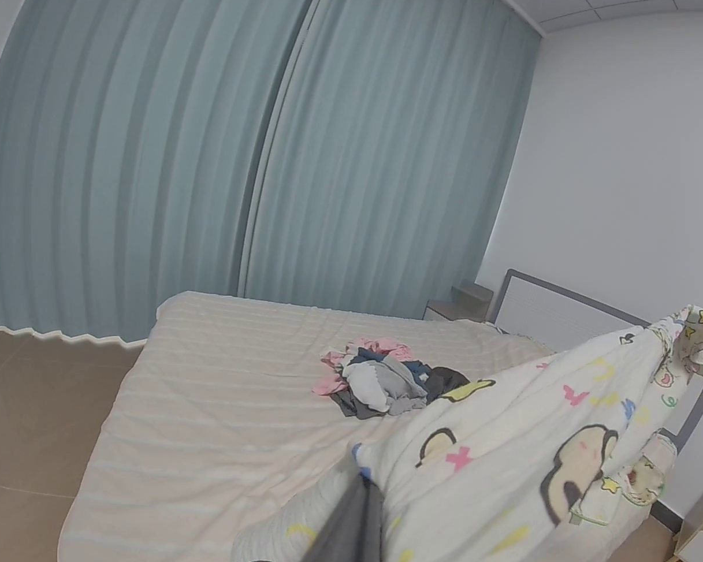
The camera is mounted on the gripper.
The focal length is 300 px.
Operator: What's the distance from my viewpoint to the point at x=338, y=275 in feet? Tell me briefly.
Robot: The point at x=338, y=275 lies at roughly 6.1 feet from the camera.
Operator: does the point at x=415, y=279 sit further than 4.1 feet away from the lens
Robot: yes
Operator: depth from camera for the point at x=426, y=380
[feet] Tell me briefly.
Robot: The z-distance from the camera to the point at x=426, y=380 is 3.1 feet.
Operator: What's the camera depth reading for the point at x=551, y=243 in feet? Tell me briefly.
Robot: Looking through the camera, the point at x=551, y=243 is about 5.5 feet away.
